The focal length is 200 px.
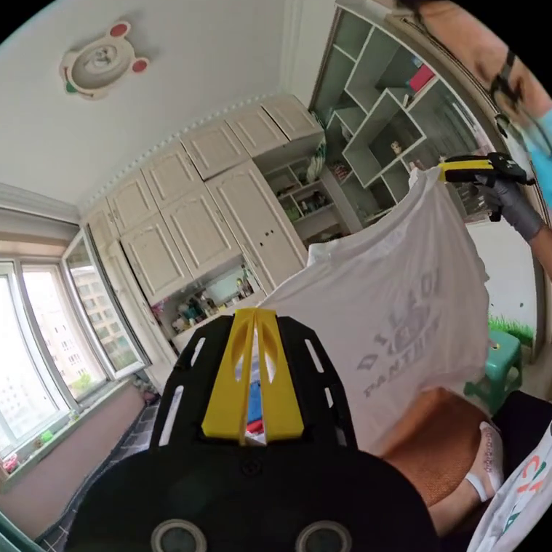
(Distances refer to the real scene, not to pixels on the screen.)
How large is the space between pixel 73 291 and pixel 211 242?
78.09 inches

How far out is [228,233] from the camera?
2262mm

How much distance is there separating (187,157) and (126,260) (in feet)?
4.83

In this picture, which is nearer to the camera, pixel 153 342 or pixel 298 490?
pixel 298 490

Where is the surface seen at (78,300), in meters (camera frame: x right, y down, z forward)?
(-2.514, 0.194, 1.827)

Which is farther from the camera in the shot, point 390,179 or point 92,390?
point 390,179

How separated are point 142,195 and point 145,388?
103.72 inches

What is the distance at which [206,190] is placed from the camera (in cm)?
222.8

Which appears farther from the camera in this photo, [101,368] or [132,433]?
[101,368]

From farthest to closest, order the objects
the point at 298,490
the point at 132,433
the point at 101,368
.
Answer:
the point at 101,368
the point at 132,433
the point at 298,490

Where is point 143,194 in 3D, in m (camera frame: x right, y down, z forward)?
(-1.577, -1.066, 2.109)

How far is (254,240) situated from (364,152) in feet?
6.69

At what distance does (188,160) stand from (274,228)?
137.5 centimetres

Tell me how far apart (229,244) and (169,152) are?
1479 millimetres

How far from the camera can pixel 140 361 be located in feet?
6.79

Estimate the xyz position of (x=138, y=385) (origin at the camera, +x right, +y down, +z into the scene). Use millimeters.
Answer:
(-1951, 1504, 2190)

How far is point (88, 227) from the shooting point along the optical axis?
6.441 feet

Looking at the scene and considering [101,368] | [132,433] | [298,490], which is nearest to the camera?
[298,490]

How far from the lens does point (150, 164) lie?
2.12 m

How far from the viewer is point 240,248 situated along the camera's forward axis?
7.489 feet

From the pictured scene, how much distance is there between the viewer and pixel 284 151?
258.2 cm

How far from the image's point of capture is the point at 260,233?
2.30 metres

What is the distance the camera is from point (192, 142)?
86.64 inches
